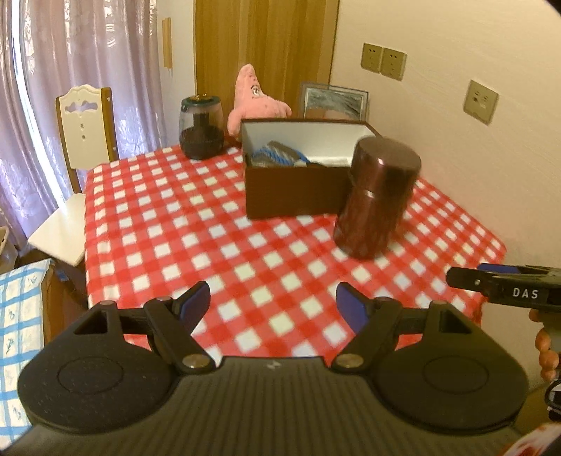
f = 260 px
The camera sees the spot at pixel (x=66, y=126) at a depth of 869 millimeters.
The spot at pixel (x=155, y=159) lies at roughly 676 millimeters from the camera.
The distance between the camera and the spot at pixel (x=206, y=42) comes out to 588 millimeters.
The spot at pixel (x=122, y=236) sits 452 millimeters from the camera.
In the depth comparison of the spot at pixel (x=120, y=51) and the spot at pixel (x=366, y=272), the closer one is the spot at pixel (x=366, y=272).
